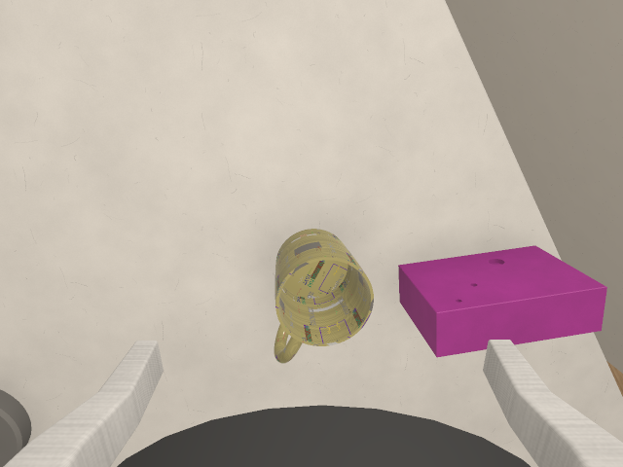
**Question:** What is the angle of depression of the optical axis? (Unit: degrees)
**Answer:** 70°

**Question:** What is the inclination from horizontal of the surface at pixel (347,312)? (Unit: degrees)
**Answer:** 88°

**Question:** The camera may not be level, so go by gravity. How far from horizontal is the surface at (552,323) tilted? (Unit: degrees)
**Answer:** 0°

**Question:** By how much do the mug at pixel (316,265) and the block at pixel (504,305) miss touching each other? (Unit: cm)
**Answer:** 4.2 centimetres

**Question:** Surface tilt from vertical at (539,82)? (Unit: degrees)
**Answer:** 0°

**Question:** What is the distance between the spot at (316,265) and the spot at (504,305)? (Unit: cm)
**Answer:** 14.9 centimetres

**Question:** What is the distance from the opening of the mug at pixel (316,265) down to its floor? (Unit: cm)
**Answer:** 6.8 centimetres

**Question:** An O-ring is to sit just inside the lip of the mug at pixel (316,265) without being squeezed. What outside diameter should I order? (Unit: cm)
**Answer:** 6.6 centimetres

